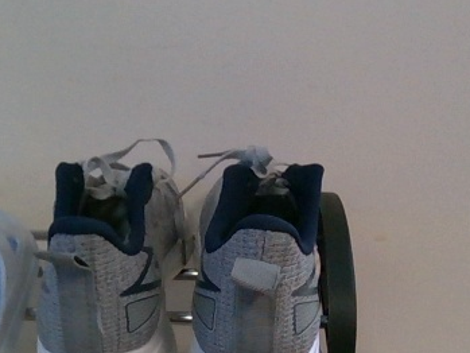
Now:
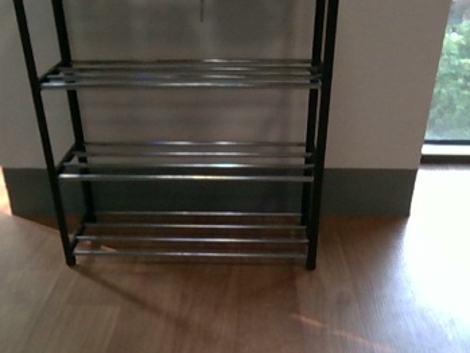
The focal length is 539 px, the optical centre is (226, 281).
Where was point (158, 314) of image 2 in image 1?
hidden
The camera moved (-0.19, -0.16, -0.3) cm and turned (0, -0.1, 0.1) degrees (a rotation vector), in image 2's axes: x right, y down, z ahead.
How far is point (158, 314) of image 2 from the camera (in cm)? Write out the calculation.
In image 1: hidden, so can't triangulate
Estimated depth ≈ 96.1 cm
